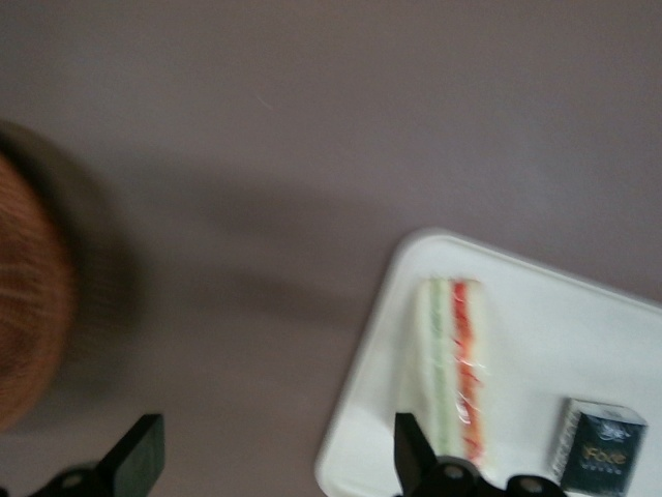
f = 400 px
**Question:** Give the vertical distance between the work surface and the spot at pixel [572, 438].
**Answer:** It's 0.9 inches up.

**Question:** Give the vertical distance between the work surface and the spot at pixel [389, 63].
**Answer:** It's 0.0 inches up.

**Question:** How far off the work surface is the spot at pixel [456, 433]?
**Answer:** It's 1.0 inches up.

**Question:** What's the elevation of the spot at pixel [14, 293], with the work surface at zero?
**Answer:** It's 0.9 inches up.

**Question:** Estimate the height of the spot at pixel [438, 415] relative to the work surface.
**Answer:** Its height is 0.9 inches.

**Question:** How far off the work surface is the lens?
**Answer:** It's 12.7 inches up.

